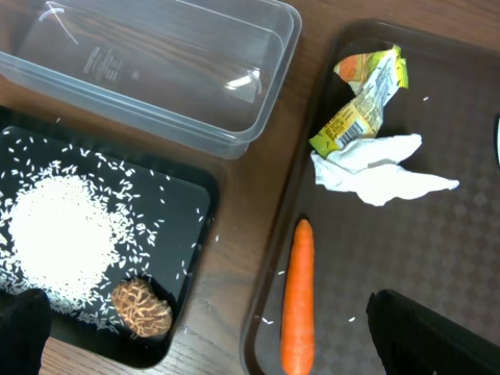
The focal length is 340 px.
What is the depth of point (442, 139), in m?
0.357
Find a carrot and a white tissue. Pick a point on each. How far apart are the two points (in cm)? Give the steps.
Carrot: pixel (298, 345), depth ≈ 29.9 cm
White tissue: pixel (358, 170), depth ≈ 32.6 cm
Offset across the image ≈ 17.0 cm
Depth offset = 32.6 - 29.9 = 2.7 cm
Total distance = √(offset across the image² + depth offset²) = √(17.0² + 2.7²) = 17.2 cm
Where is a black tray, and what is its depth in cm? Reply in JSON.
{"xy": [141, 353], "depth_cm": 32.1}
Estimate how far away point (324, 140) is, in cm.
32.7
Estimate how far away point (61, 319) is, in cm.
33.1
